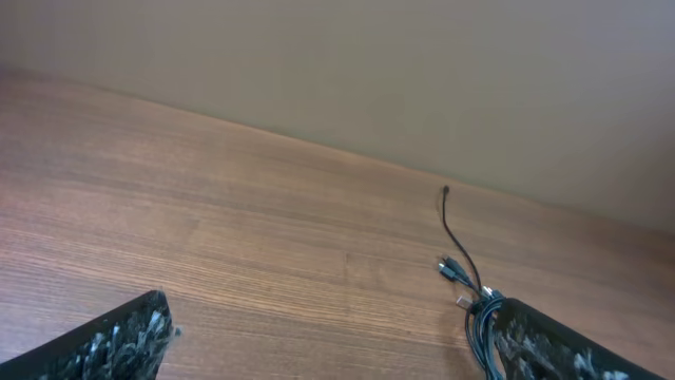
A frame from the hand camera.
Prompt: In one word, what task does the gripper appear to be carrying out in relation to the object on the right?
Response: Grasping

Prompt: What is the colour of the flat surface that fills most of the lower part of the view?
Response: Brown

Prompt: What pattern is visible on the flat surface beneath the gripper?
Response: Wood grain

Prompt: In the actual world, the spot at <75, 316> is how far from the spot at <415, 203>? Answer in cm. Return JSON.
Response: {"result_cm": 43.5}

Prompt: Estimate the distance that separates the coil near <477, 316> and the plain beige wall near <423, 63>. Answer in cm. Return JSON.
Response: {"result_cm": 40.5}

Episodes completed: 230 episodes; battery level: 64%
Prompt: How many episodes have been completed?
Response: 230 episodes

